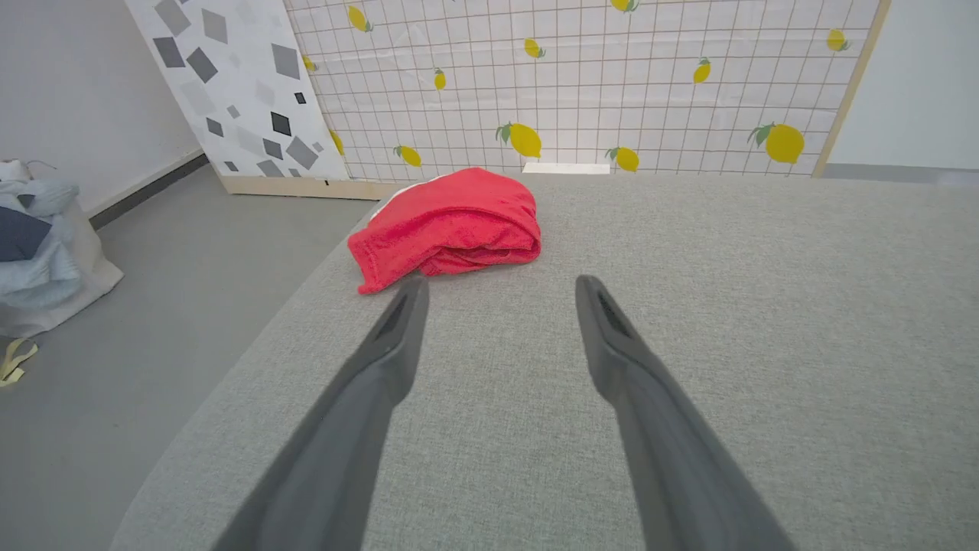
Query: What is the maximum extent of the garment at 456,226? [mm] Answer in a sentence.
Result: I'd guess 173 millimetres.
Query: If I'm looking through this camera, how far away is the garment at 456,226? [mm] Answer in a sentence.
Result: That's 310 millimetres.
